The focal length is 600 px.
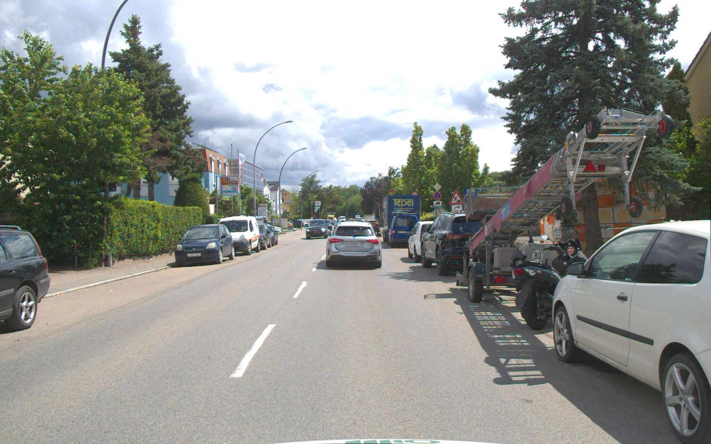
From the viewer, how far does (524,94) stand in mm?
20063

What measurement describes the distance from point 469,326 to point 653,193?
599 inches

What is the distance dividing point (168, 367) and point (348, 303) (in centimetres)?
512

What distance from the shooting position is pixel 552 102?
60.3 ft

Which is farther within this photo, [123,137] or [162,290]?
[123,137]

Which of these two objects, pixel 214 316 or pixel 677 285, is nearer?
pixel 677 285

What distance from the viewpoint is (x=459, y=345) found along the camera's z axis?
294 inches

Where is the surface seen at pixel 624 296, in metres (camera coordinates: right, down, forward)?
(2.27, 0.64, 5.16)

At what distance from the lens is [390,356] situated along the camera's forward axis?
682 cm

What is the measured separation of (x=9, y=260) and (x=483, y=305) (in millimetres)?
7703

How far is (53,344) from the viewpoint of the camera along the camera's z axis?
7.65m

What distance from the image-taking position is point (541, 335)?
798 centimetres

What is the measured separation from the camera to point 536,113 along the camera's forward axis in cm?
2013

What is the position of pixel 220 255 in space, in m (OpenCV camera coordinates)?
(-5.24, 1.30, 22.21)

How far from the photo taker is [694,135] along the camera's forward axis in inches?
986

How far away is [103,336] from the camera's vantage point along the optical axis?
819cm

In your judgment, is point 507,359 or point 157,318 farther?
point 157,318

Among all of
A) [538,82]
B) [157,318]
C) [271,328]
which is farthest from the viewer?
[538,82]

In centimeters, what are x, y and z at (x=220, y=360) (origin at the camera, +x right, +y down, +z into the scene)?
(-159, 153, 674)

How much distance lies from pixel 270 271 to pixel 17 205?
8583 mm

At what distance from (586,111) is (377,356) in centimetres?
1361

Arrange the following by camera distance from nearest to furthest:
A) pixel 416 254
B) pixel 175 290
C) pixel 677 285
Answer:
pixel 677 285 < pixel 175 290 < pixel 416 254

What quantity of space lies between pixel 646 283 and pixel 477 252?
8.82 metres
